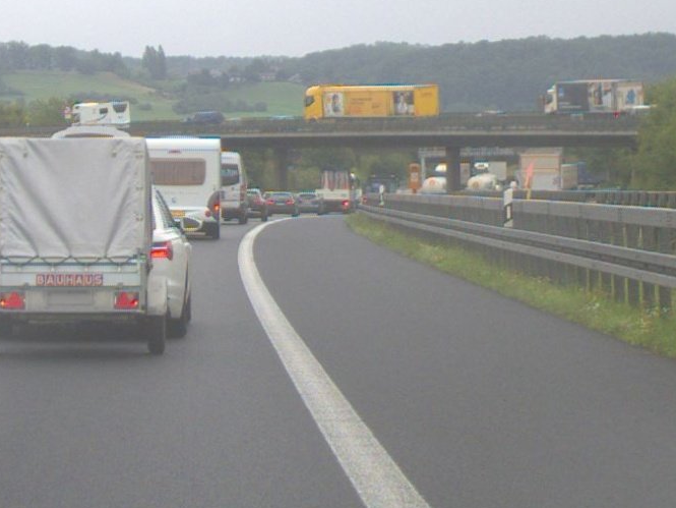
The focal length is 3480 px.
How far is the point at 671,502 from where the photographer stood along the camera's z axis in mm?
16285

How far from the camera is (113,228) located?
27.7 meters

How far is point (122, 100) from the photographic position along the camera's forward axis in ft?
91.3

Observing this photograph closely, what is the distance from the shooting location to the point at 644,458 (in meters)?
18.7

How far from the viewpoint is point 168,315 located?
27.7 m

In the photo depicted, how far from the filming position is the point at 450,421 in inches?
832

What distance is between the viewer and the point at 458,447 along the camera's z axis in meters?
19.4

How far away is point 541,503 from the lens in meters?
16.0
